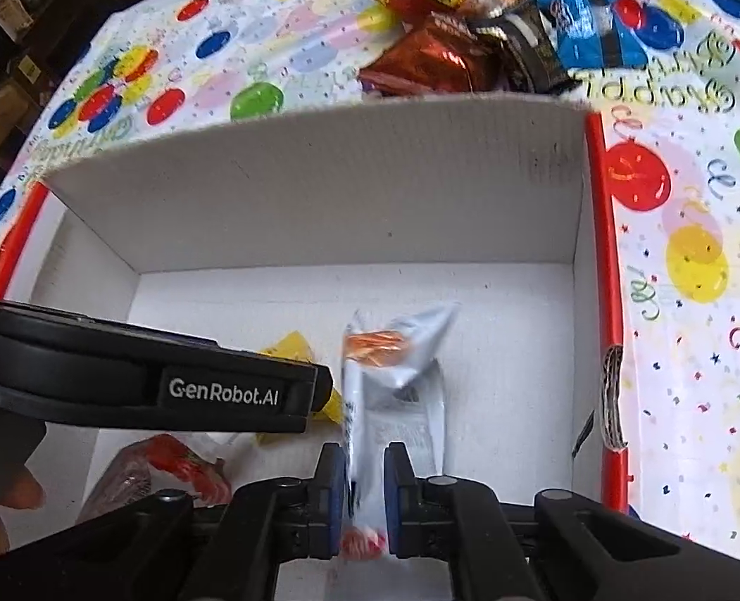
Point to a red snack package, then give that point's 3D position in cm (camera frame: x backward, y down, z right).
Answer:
(172, 467), at (-20.6, 7.1, -8.5)

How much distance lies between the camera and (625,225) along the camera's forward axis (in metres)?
0.263

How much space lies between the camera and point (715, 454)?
0.654 feet

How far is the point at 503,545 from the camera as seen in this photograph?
6.9 centimetres

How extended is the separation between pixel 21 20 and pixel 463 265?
2728mm

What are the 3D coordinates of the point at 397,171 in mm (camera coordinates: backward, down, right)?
(-224, -56, 12)

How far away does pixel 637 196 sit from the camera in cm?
26.8

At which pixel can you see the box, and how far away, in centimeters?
(369, 200), 24.4 centimeters

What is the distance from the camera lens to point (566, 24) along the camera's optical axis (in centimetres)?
31.6

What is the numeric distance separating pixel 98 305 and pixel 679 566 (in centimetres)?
32.0

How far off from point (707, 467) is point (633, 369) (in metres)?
0.061

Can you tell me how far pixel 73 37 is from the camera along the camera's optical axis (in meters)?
2.233

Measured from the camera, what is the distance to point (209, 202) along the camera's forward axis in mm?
259

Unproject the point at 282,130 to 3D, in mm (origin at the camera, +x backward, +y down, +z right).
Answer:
(-213, -72, -37)

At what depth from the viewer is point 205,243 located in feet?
0.962

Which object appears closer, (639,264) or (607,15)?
(639,264)

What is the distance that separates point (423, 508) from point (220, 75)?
1.414 feet

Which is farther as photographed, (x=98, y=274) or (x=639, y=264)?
(x=98, y=274)

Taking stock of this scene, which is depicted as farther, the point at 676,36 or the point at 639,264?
the point at 676,36
